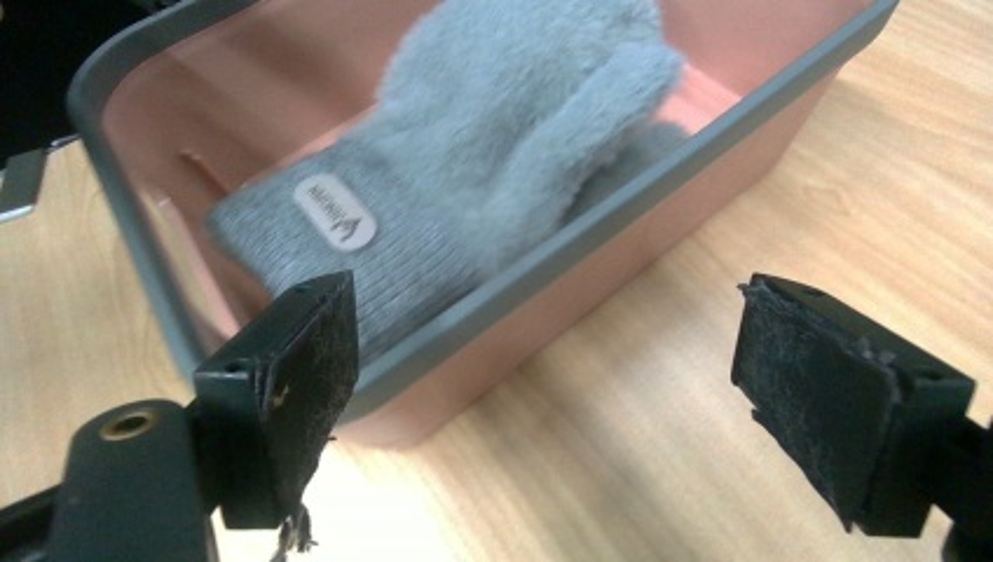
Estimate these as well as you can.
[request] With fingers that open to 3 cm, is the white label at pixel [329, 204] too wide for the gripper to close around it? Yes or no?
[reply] No.
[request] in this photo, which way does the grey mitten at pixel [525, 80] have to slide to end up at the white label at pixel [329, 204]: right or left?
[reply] left
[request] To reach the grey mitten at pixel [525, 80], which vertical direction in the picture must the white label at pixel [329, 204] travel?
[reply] up
